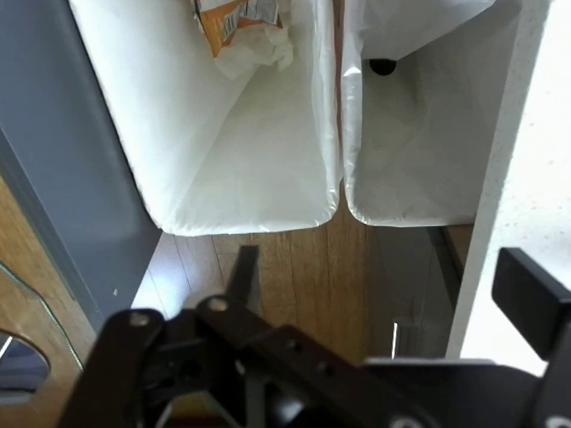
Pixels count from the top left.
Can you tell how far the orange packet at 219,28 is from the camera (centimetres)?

The camera is 83.3 centimetres from the orange packet at 219,28.

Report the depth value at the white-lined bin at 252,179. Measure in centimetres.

It's about 70.6 centimetres away.

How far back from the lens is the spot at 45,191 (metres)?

Roughly 0.415 metres.

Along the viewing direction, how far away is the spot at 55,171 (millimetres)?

Close to 431 millimetres.

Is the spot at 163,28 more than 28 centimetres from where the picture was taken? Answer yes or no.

Yes.

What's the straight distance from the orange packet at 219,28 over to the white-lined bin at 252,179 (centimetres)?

My estimate is 33.0 centimetres.

